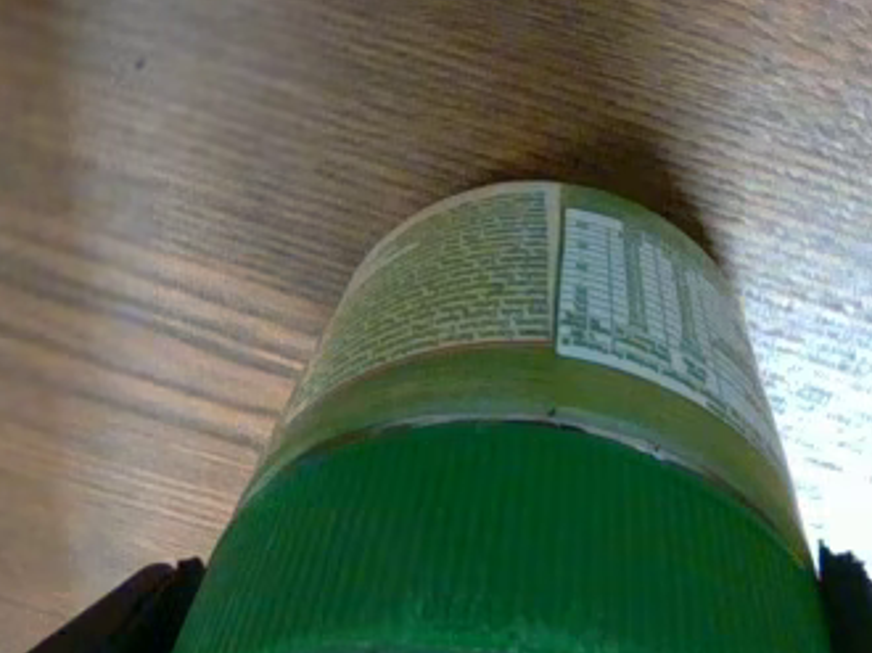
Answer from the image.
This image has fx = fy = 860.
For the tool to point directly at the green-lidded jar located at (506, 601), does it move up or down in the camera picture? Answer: Up
